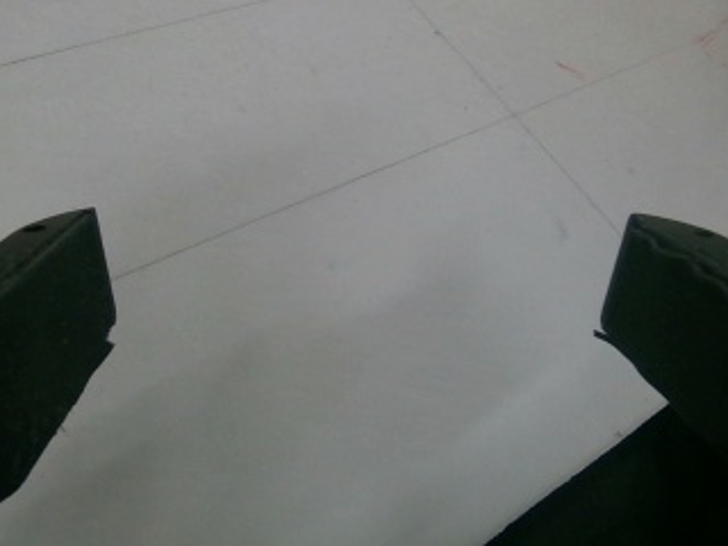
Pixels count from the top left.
please estimate depth for point (x=365, y=153)
A: 9.5cm
B: 17.4cm

B

Which one's further back, point (x=676, y=335) or point (x=649, y=201)?
A: point (x=649, y=201)
B: point (x=676, y=335)

A

Quick one: depth of point (x=508, y=53)?
A: 42.1cm
B: 59.1cm
C: 30.0cm
D: 21.3cm

D

Does point (x=617, y=233) appear closer to the camera than point (x=685, y=444) in this picture?
A: Yes
B: No

B

Camera-to-point (x=515, y=383) range?
A: 14.6cm
B: 21.0cm

A

